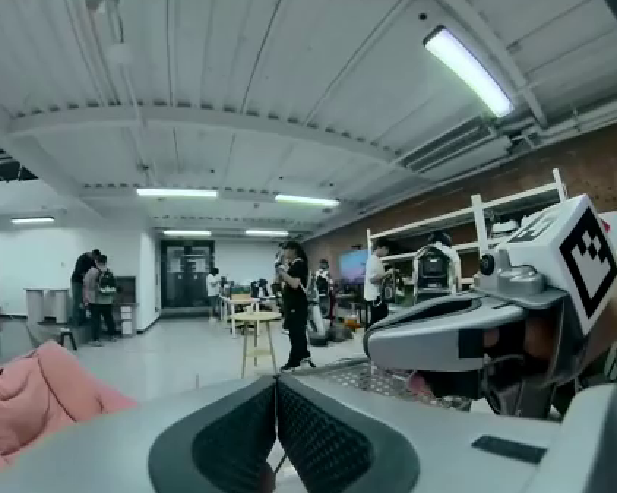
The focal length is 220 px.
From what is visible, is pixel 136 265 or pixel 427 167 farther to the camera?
pixel 136 265

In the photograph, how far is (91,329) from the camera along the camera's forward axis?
2802 mm

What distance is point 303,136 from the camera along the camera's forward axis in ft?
8.232

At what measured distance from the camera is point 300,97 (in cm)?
211.4

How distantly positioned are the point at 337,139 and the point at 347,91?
27.68 inches

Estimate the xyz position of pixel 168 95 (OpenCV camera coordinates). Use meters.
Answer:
(-1.327, -1.551, 1.734)

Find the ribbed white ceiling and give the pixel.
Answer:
(249, 47)

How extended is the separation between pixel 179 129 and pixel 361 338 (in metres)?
4.289

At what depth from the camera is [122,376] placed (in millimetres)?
1791

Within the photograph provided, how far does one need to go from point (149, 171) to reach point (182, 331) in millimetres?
3450

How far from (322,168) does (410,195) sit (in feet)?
5.750

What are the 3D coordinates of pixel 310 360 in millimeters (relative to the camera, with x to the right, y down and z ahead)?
(56, 1458, 2636)

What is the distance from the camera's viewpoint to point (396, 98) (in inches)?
85.24

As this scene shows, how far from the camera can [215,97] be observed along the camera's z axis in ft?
6.301

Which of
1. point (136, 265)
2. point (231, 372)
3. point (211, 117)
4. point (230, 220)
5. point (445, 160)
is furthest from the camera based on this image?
point (230, 220)

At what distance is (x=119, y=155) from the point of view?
2394 mm

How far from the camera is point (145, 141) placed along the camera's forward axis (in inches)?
88.49

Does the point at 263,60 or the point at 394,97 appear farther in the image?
the point at 394,97
